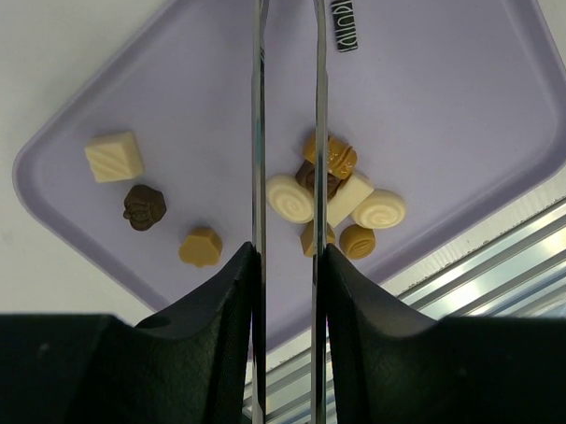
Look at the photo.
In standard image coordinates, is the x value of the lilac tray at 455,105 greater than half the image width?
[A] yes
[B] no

A

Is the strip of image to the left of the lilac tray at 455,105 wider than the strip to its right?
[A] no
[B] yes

B

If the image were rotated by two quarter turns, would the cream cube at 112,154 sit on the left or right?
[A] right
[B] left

A

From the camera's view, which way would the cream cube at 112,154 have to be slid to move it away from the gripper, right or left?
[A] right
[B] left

B

